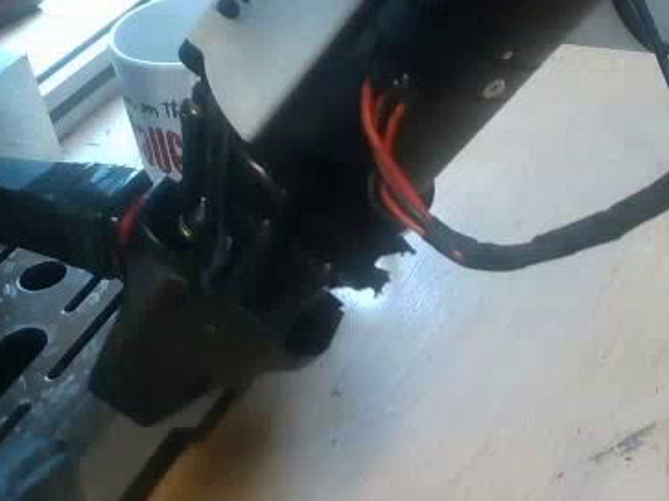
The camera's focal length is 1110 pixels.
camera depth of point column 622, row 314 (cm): 47.6
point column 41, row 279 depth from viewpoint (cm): 46.5
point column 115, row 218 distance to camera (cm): 31.3
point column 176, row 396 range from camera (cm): 33.9
